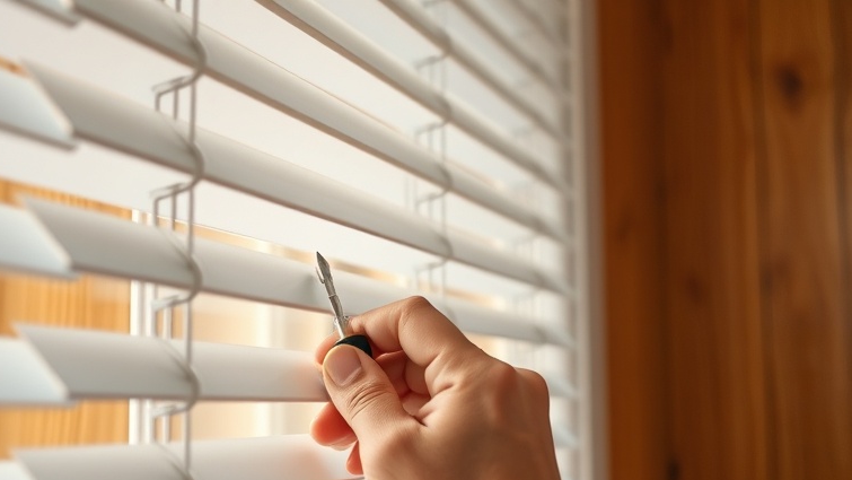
Prompt: Give me the range from the camera to the screwdriver. Give it in cm. Leave out the unit.
Response: 62.8

